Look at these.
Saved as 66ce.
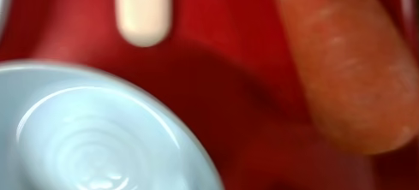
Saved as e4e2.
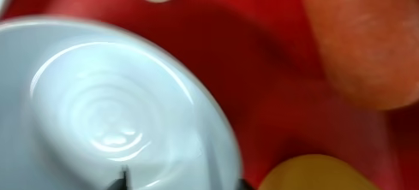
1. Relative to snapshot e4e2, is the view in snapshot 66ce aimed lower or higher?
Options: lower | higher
higher
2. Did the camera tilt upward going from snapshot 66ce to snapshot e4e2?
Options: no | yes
no
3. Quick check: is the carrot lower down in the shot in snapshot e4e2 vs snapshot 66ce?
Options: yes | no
no
